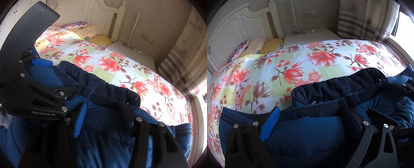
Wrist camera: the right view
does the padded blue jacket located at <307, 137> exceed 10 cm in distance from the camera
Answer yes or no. No
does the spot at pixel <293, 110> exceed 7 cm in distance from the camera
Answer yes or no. Yes
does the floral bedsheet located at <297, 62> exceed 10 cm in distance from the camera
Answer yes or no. Yes
